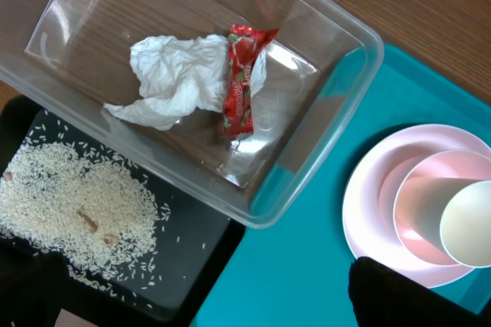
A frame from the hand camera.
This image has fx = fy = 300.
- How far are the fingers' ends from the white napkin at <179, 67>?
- 22.4cm
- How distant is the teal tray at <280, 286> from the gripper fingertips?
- 29.4cm
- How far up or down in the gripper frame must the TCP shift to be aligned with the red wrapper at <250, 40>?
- Up by 5.4cm
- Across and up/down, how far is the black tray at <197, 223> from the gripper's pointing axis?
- Left by 1.5cm and down by 14.0cm
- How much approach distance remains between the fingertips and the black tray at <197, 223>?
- 20.6cm
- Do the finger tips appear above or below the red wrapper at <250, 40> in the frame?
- Below
